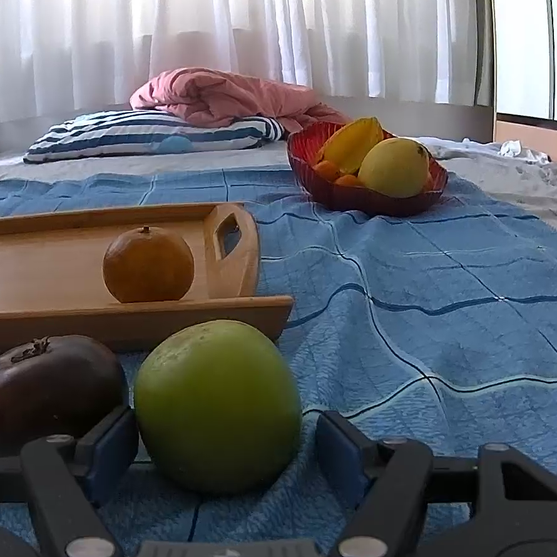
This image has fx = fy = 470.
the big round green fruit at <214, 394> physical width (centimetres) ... 5
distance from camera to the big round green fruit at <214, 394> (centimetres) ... 12
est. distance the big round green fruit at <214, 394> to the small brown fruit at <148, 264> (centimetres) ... 15
